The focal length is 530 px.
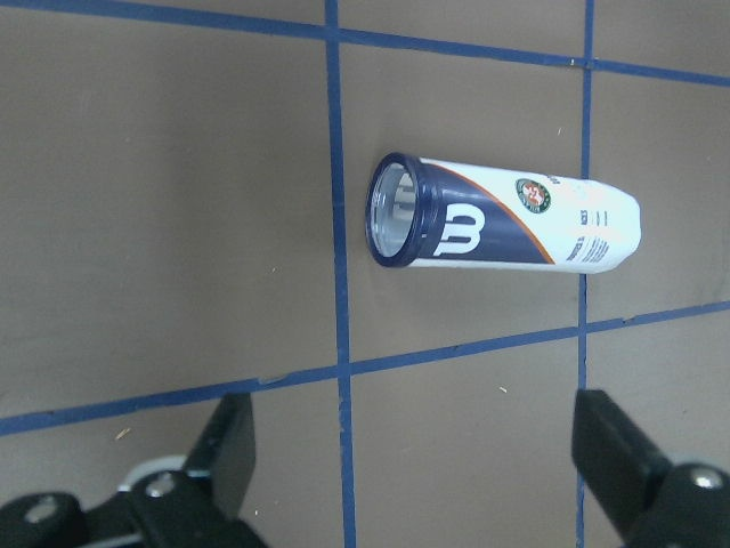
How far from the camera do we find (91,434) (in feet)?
1.08

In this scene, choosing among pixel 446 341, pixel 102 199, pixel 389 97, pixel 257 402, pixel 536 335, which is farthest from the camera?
pixel 536 335

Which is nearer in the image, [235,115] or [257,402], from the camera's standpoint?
[235,115]

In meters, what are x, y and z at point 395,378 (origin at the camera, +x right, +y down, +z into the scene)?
(0.016, 0.084, 0.420)

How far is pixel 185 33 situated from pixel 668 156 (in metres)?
0.46

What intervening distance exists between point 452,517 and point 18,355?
34.9 centimetres

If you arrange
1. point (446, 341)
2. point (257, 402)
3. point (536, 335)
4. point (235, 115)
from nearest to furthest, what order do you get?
point (235, 115), point (257, 402), point (446, 341), point (536, 335)

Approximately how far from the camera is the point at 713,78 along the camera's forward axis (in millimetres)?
554

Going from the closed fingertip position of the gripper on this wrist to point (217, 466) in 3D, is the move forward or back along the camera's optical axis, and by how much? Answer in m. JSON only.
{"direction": "back", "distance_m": 0.047}

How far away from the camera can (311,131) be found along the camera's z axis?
0.37 meters

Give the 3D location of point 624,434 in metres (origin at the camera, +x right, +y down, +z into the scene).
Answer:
(0.055, 0.036, 0.118)

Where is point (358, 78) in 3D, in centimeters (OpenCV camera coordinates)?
(-1.1, -14.0, 38.6)

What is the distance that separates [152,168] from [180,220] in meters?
0.04

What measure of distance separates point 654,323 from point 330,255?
0.36 meters

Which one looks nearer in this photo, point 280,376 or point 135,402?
point 135,402

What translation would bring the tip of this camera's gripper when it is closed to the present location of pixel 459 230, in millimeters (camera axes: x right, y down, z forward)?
(43, -66, 185)

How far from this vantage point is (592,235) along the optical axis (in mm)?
396

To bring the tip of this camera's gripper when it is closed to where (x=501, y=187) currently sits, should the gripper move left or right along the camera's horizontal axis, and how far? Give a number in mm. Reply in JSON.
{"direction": "right", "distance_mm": 75}

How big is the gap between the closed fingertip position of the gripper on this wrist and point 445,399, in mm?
294

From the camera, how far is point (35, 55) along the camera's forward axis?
0.30m

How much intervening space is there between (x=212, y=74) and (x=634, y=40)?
393 mm

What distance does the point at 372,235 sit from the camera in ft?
1.27

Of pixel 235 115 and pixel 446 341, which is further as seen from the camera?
pixel 446 341

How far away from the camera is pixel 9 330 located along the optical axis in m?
0.31

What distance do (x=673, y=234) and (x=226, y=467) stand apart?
555 millimetres

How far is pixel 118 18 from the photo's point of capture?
316mm

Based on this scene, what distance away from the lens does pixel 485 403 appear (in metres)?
0.46
